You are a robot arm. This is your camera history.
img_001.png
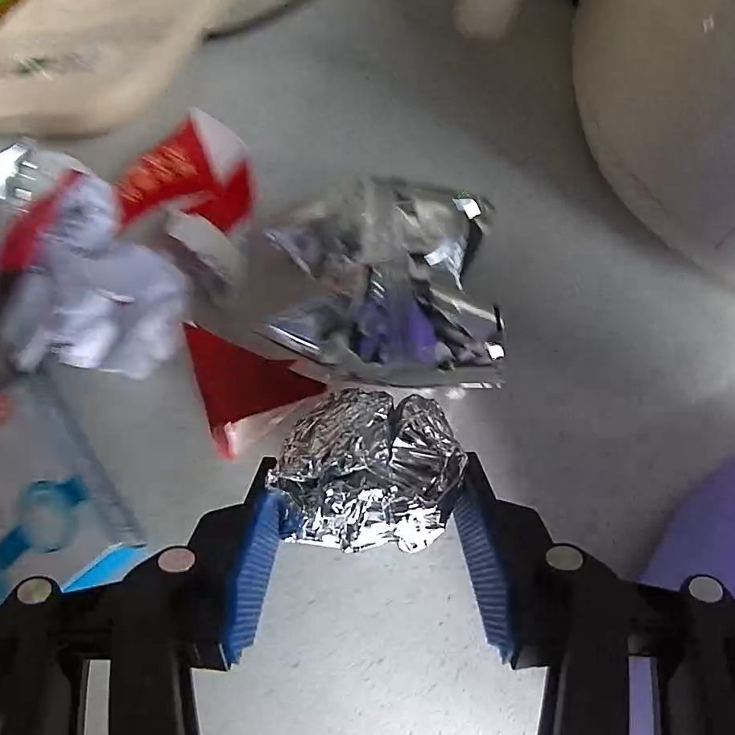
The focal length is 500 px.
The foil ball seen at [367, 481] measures 4.2 cm across.
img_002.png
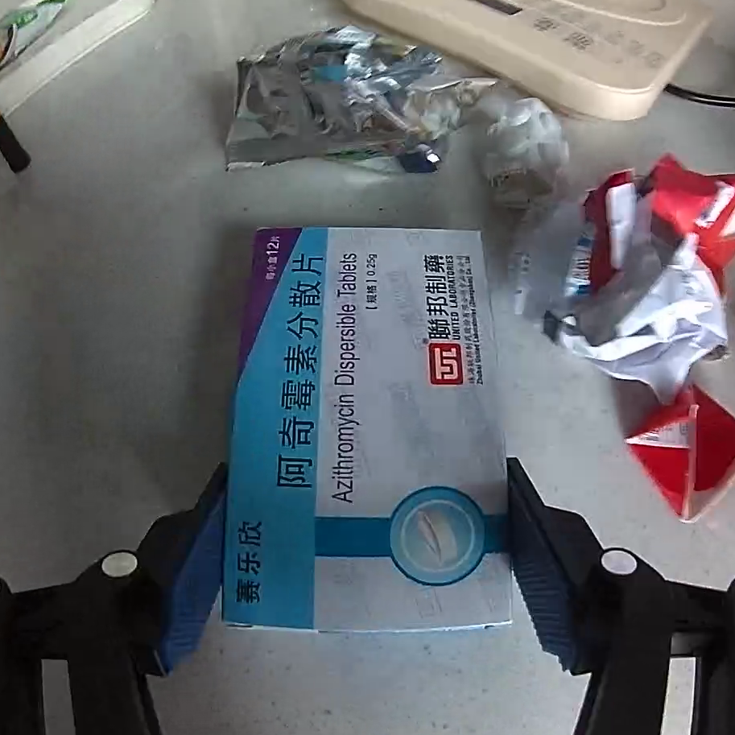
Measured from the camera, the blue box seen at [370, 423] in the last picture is 10.8 cm away.
